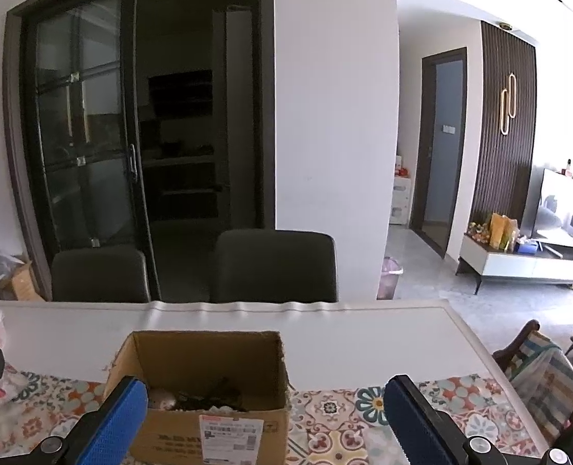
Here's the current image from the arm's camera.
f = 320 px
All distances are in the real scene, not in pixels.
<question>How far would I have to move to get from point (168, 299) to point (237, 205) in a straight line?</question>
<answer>About 876mm apart.</answer>
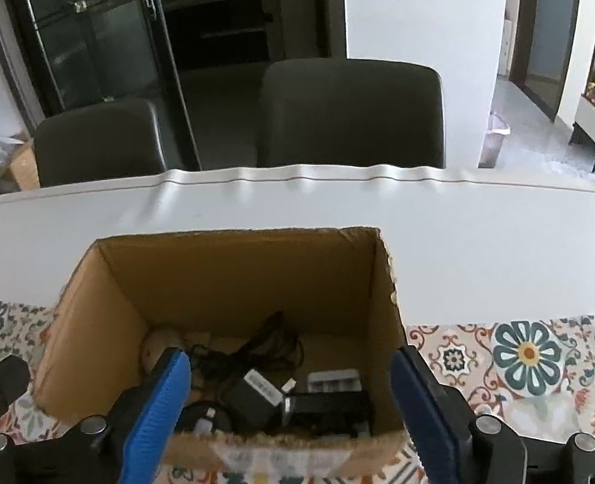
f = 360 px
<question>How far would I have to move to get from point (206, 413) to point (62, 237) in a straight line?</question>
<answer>About 434mm apart.</answer>
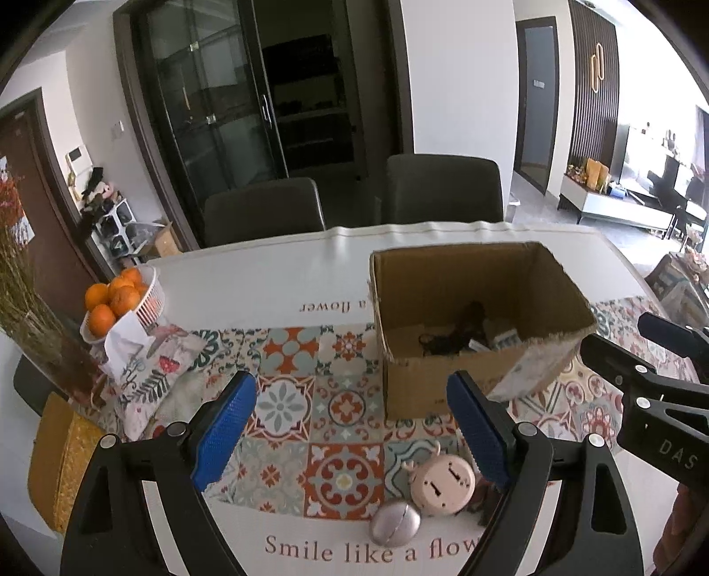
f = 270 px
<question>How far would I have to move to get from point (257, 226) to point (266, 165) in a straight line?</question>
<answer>About 968mm apart.</answer>
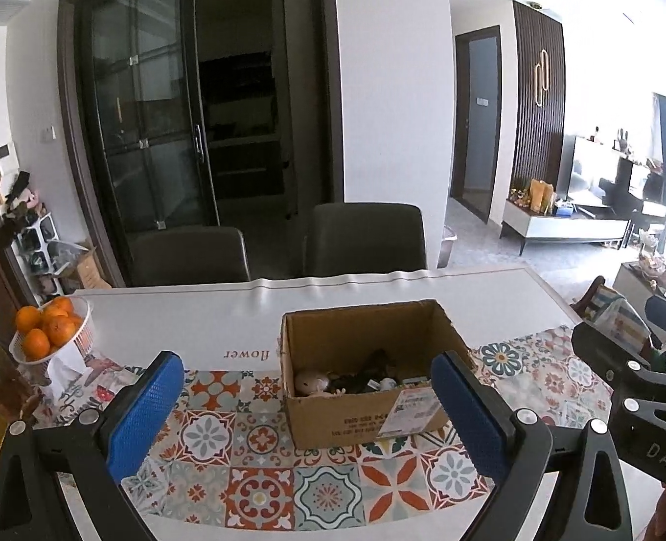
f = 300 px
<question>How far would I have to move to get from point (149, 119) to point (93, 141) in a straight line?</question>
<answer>About 409mm apart.</answer>
